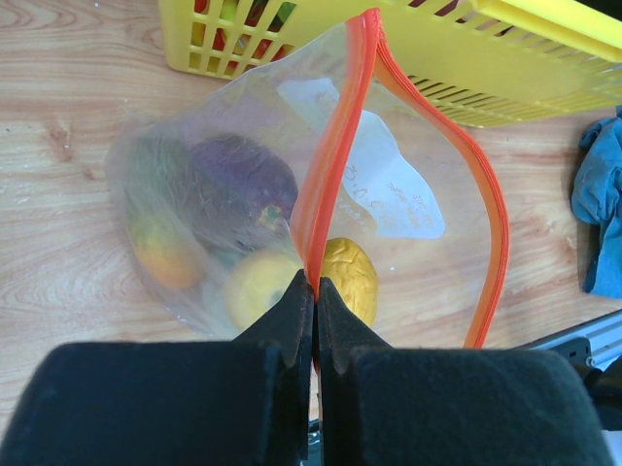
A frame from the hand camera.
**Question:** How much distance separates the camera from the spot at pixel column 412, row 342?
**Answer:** The depth is 43.6 cm.

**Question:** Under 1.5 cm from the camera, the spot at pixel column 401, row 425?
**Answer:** no

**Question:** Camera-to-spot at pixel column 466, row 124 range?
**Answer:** The spot at pixel column 466, row 124 sits about 45.6 cm away.

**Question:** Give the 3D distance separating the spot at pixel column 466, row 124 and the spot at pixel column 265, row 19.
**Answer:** It comes to 31.3 cm.

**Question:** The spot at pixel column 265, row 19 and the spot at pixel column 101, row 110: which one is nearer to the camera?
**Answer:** The spot at pixel column 265, row 19.

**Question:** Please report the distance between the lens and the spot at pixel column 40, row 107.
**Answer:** Somewhere near 28.9 cm.

